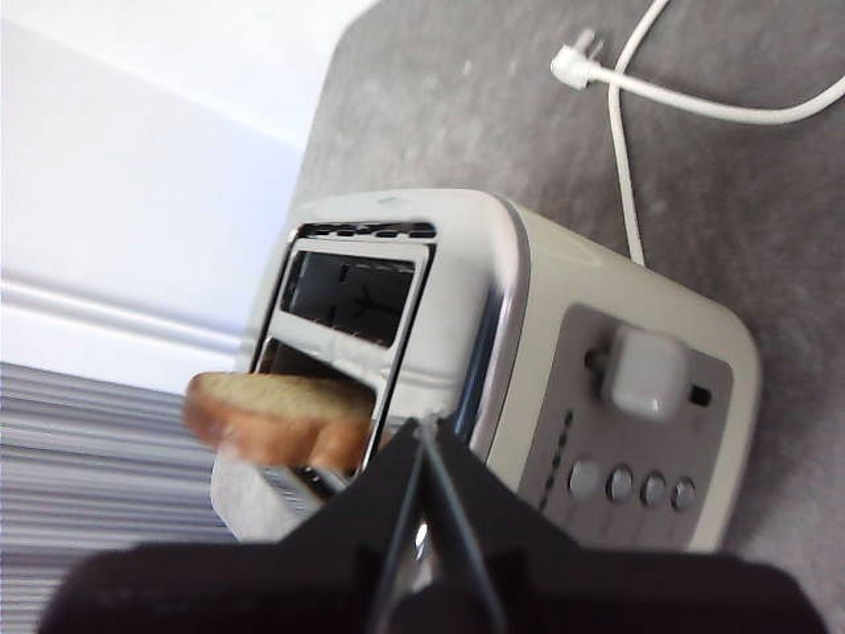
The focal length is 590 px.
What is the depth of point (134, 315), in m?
1.447
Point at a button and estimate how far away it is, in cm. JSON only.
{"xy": [619, 484], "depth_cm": 22.8}
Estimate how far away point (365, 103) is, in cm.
84.3
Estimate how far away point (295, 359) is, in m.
0.343
